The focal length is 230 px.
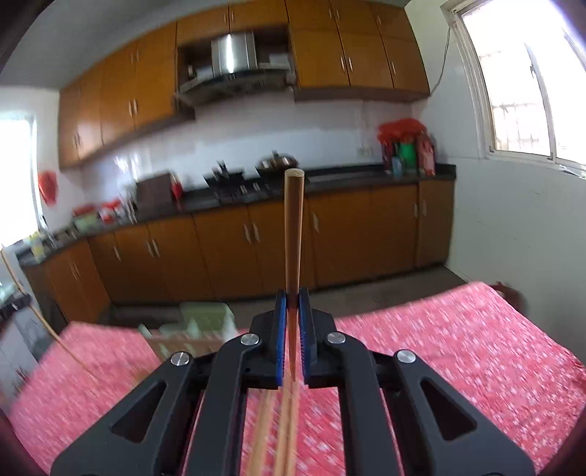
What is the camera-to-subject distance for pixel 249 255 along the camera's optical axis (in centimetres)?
151.1

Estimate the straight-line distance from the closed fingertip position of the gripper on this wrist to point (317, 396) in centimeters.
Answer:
26.2

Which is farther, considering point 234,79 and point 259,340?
point 234,79

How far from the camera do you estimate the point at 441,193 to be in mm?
1433

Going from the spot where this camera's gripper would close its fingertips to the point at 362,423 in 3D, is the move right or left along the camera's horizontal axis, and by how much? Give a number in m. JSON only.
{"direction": "right", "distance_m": 0.017}

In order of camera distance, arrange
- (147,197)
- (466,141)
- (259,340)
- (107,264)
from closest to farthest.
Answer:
(259,340) → (466,141) → (107,264) → (147,197)

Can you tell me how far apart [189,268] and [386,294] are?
144.3 cm

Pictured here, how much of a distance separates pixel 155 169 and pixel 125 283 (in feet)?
3.612

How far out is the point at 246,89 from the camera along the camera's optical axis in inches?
58.94

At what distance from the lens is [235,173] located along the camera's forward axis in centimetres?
152.9

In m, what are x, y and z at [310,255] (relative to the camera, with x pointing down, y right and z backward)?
(0.115, 0.118, -1.535)

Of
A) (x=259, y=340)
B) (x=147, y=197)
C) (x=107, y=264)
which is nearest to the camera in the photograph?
(x=259, y=340)

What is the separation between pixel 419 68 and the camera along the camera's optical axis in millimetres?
1289

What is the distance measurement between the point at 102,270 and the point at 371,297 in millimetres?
2290

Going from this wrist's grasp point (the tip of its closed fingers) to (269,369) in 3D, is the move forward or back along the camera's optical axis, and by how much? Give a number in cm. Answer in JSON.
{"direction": "back", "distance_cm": 6.2}

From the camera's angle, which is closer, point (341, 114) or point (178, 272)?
point (178, 272)

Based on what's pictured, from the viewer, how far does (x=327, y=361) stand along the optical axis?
2.78 inches

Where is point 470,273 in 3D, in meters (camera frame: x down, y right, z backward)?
(0.276, 1.380, -1.342)

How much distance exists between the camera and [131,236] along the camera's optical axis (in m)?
1.413

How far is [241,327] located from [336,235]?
2.897 ft

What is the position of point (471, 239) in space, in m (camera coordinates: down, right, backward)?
(0.012, 1.346, -1.312)

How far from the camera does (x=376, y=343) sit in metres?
0.373

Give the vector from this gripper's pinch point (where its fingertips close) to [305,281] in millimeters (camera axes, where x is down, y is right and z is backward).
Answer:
(276, 89, -1472)

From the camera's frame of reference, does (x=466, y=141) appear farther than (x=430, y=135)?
No

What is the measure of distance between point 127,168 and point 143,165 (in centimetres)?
23.3

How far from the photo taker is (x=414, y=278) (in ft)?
5.296

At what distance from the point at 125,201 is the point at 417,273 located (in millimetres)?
2777
